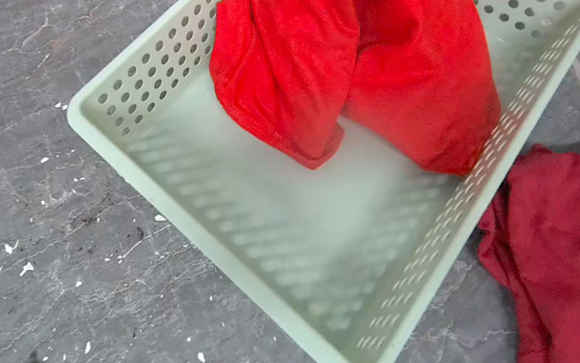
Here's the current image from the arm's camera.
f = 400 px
Based on this photo, what's the distance between the spot at pixel (x=42, y=123) and the spot at pixel (x=29, y=154)?
a. 0.017 m
b. 0.030 m
b
From where this photo was taken, how far away is the spot at pixel (x=139, y=208)?
a. 0.327 m
b. 0.079 m
c. 0.161 m
a
distance the spot at pixel (x=266, y=66) and the spot at pixel (x=235, y=7)
a. 0.108 m
b. 0.054 m
b
